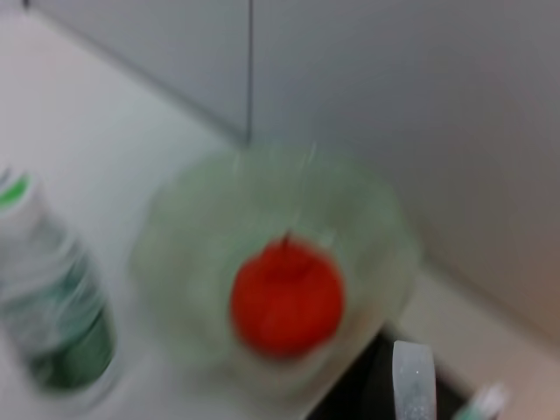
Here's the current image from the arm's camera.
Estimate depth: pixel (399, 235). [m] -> 0.437 metres
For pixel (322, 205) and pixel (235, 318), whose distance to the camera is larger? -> pixel (322, 205)
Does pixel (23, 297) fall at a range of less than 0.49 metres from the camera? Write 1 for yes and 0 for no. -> 1
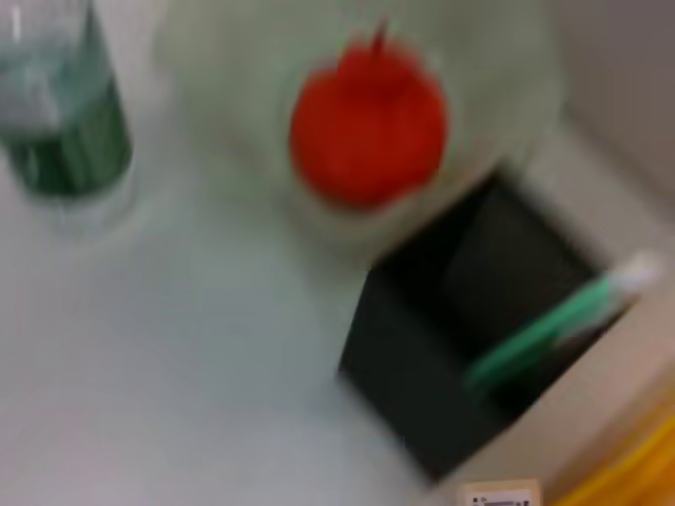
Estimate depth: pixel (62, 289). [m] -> 0.319 metres
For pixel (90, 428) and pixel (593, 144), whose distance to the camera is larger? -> pixel (593, 144)
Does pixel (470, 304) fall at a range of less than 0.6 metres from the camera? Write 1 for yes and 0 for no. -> 1
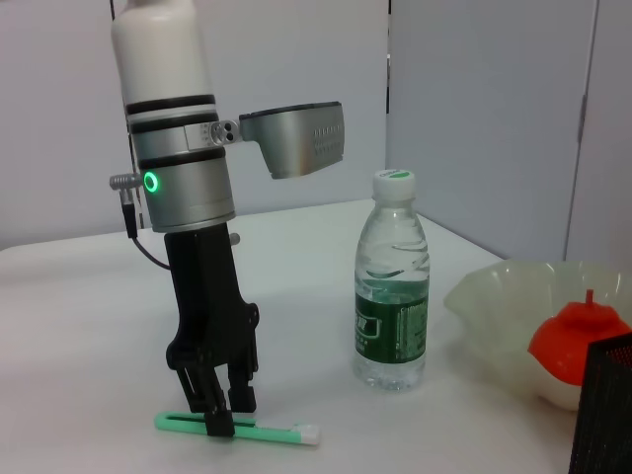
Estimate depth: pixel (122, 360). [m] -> 0.552 metres
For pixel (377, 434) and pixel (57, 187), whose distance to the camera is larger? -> pixel (57, 187)
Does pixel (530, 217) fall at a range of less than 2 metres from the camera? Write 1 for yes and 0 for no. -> 1
